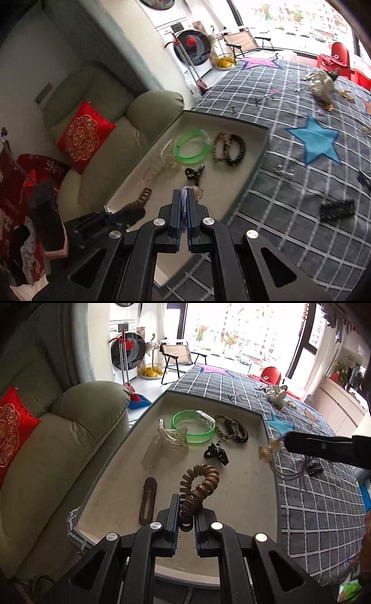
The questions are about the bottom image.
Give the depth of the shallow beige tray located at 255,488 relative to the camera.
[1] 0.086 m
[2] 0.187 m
[2]

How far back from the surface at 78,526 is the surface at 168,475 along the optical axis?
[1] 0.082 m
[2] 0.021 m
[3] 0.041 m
[1]

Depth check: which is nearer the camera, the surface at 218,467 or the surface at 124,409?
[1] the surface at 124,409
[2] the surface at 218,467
[2]

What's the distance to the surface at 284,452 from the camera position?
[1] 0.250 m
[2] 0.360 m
[1]

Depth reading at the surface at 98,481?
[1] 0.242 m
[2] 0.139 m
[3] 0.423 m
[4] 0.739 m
[2]

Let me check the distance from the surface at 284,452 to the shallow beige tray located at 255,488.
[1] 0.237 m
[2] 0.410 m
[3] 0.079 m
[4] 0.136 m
[4]

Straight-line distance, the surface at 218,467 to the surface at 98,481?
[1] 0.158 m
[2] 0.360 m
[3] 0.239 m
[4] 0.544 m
[1]

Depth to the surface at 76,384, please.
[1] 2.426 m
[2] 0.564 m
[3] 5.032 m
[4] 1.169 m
[2]

